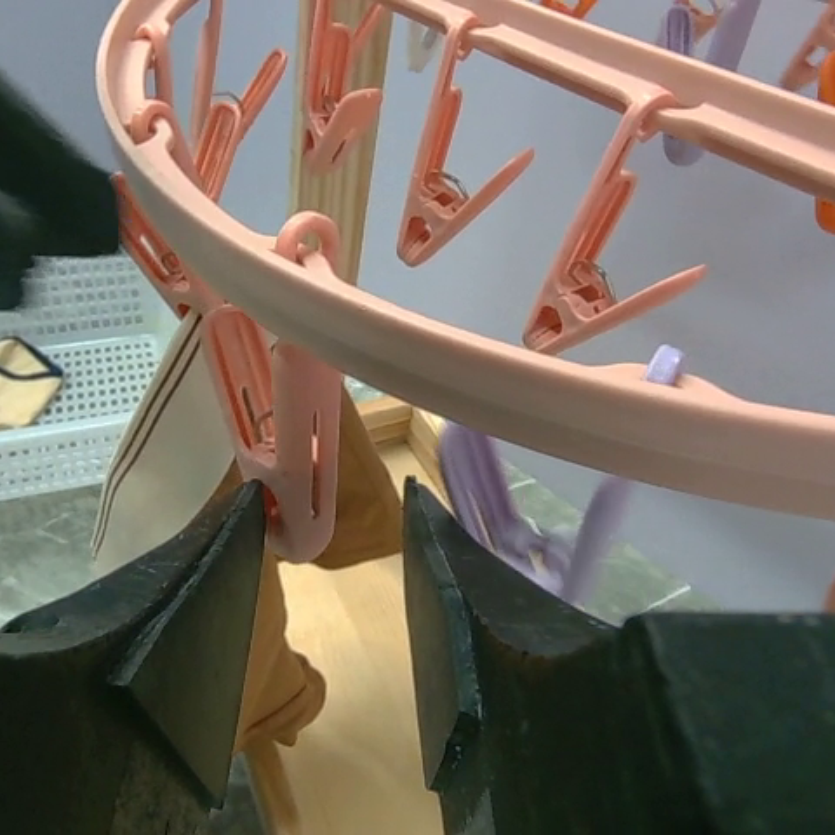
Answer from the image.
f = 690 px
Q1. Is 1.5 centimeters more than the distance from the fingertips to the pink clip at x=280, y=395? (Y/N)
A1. N

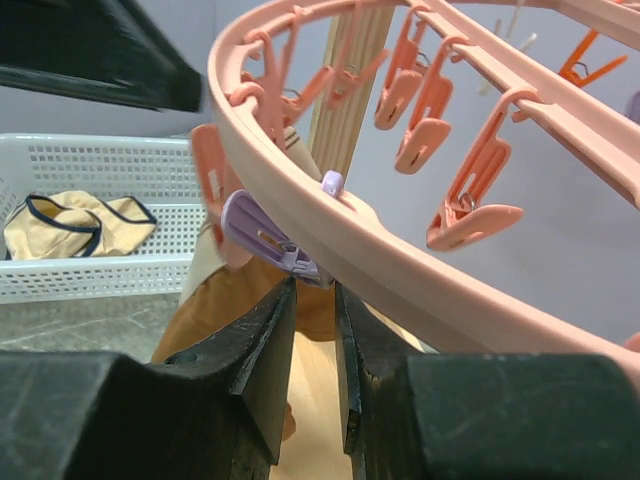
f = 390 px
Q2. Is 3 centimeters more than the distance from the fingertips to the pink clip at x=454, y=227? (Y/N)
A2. N

